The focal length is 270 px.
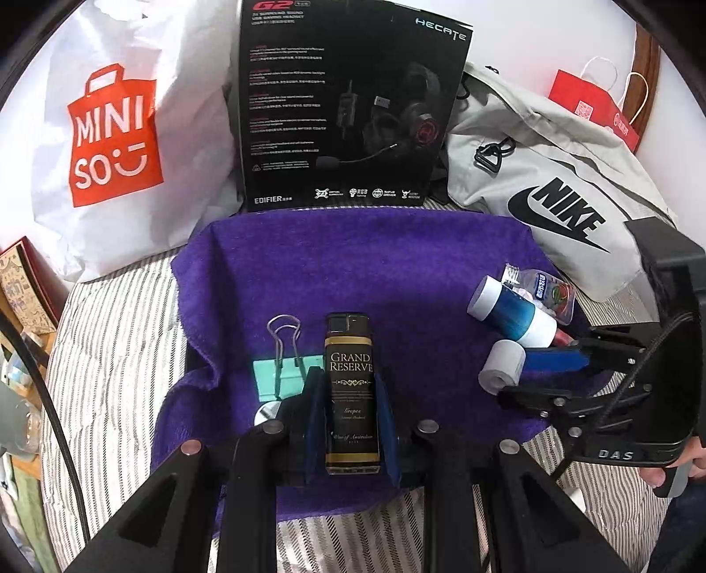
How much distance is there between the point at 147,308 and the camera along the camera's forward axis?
0.608ft

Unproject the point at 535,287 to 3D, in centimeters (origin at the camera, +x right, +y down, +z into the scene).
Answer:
(16.4, -1.7, 19.8)

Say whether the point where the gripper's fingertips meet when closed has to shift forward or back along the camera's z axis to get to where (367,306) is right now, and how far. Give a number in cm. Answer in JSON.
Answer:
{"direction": "forward", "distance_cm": 7.4}

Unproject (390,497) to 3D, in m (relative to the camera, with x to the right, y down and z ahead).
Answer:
(0.024, 0.112, 0.128)

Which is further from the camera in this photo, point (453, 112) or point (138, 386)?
point (453, 112)

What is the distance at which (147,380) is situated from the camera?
0.151 meters

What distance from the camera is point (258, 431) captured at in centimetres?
7.3

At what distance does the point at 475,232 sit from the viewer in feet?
0.846

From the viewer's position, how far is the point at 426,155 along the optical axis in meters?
0.255

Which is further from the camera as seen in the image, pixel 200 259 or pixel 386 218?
pixel 386 218

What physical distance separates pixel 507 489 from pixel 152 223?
26.4 centimetres

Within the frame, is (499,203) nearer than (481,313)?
No

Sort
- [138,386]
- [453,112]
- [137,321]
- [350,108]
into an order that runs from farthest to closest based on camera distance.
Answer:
[453,112] → [350,108] → [137,321] → [138,386]

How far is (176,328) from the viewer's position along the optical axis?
18.0cm

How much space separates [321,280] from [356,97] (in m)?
0.171

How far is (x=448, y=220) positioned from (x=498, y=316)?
4.50 inches

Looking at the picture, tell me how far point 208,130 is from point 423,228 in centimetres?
21.1

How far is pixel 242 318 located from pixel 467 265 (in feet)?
0.688

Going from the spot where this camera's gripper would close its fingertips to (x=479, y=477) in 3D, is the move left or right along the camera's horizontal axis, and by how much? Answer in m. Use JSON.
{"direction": "right", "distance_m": 0.038}

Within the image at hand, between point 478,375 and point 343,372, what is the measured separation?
0.384ft

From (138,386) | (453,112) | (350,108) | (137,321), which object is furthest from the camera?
(453,112)

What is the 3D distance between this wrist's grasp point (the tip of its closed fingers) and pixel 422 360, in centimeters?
7.4

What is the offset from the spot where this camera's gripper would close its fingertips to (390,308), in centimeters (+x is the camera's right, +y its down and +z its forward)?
(3.2, -3.3, 7.6)

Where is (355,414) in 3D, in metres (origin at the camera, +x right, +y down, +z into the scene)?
(0.003, 0.046, 0.108)

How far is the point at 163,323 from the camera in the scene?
180 mm

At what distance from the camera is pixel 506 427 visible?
0.512ft

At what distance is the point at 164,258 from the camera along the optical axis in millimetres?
219
